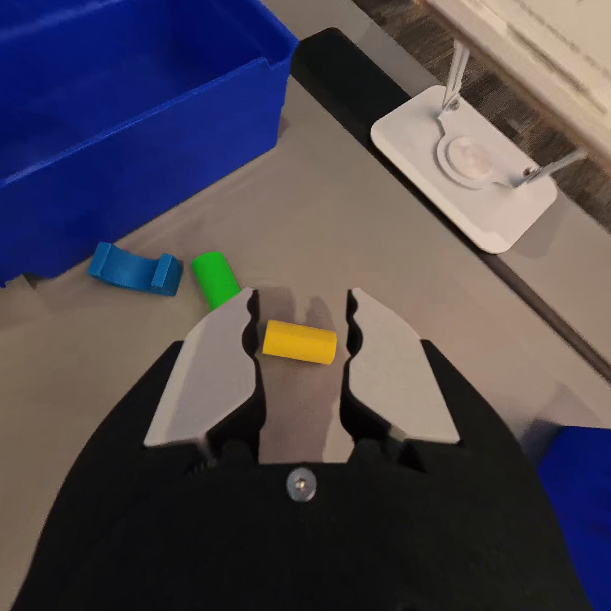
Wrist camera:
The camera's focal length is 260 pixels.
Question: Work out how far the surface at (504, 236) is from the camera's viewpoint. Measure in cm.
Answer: 30.7 cm or so.

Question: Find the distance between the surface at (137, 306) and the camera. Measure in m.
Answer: Close to 0.235 m.

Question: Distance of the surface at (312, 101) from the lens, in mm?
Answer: Somewhere near 328 mm.

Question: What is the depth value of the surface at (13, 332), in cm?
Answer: The depth is 21.6 cm.

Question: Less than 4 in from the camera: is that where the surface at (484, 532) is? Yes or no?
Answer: Yes

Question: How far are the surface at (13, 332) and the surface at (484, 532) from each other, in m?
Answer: They're about 0.326 m apart.

